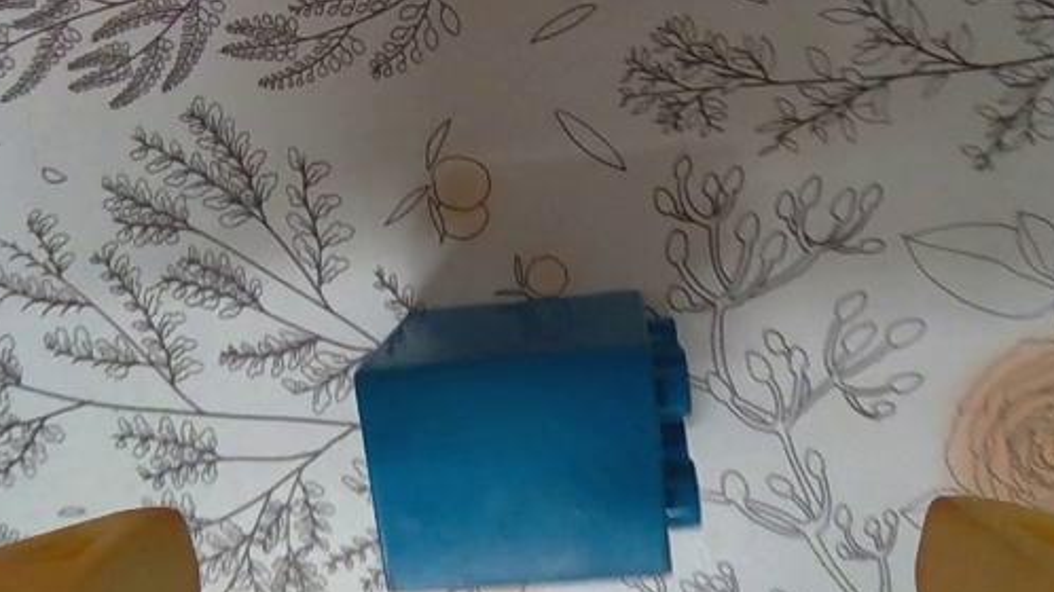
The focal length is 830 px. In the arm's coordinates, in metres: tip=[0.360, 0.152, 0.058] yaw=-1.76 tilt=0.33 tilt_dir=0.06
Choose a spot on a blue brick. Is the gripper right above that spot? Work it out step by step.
Blue brick: pixel (525, 442)
Spot straight below the gripper: (565, 494)
Offset right in the image ~ -0.004 m
Offset up in the image ~ 0.007 m
Image right, in the arm's axes = (cos(yaw), sin(yaw)) = (cos(-1.76), sin(-1.76)) = (-0.188, -0.982)
Image up, in the arm's axes = (-sin(yaw), cos(yaw)) = (0.982, -0.188)
Move = offset right * image right + offset up * image up = -0.004 * (-0.188, -0.982) + 0.007 * (0.982, -0.188) = (0.008, 0.003) m
Target = tip + move = (0.360, 0.152) + (0.008, 0.003) = (0.368, 0.155) m
Length of the move = sqrt(0.008**2 + 0.003**2) = 0.009 m
Lined up (within 0.02 m)? 0.009 < 0.02, so yes
